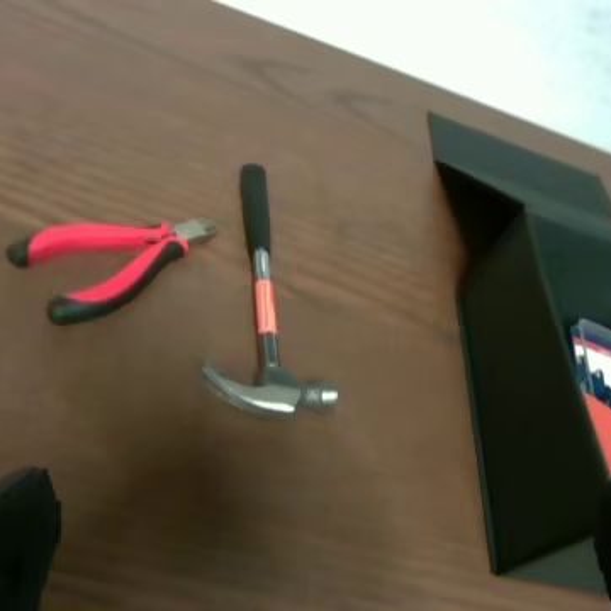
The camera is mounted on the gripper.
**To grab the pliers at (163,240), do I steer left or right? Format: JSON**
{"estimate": "left"}

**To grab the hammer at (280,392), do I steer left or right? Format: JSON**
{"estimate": "left"}

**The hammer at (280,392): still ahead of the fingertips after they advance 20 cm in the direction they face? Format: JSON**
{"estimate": false}

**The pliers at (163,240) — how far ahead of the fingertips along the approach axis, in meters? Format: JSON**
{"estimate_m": 0.213}

